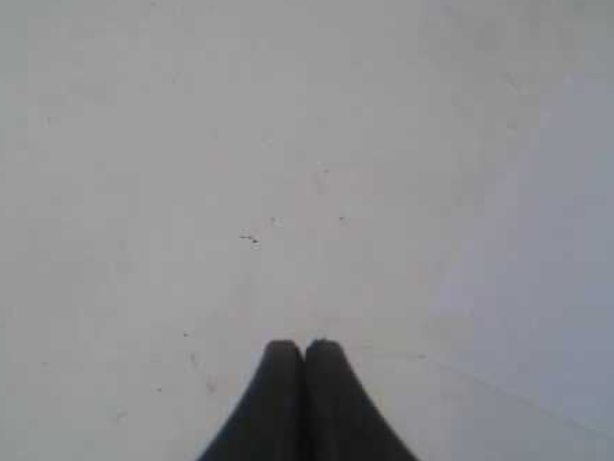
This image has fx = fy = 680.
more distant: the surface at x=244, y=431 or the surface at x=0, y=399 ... the surface at x=0, y=399
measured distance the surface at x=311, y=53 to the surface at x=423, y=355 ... 23.8 centimetres
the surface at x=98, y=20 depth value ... 49.7 centimetres
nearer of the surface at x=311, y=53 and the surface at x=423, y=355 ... the surface at x=423, y=355
